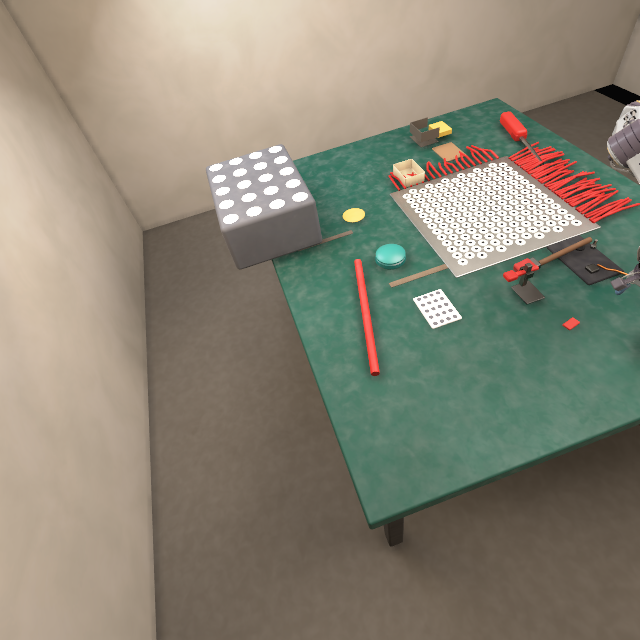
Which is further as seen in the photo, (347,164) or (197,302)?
(197,302)

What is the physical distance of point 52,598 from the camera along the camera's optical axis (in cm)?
112.3

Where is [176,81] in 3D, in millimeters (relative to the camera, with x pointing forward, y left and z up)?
(2626, 932, 1549)

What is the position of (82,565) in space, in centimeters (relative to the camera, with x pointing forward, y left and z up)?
(128.5, 75.5, -78.0)

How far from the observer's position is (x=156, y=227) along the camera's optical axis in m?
3.305

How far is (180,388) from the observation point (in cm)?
226.2

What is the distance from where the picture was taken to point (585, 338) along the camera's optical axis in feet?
4.099

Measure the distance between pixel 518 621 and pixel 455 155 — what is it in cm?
194.5

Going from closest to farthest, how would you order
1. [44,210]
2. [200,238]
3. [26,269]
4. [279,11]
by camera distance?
1. [26,269]
2. [44,210]
3. [279,11]
4. [200,238]

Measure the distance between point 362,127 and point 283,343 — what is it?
1972mm

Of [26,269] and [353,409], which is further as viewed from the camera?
[26,269]

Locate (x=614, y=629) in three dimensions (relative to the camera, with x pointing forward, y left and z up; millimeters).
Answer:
(1370, -998, -1049)

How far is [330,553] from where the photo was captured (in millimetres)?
1640

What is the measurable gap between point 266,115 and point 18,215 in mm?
1901

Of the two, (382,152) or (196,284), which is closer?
(382,152)

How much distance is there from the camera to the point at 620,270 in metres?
1.379

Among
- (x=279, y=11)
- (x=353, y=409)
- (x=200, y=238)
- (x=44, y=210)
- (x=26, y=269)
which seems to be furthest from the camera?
(x=200, y=238)

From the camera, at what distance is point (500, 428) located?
1.114 metres

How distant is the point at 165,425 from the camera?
6.981ft

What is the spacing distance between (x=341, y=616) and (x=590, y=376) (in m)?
1.220

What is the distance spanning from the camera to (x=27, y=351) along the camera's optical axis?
137.4cm

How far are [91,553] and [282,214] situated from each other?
134.7 centimetres

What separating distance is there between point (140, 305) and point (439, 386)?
6.942 ft
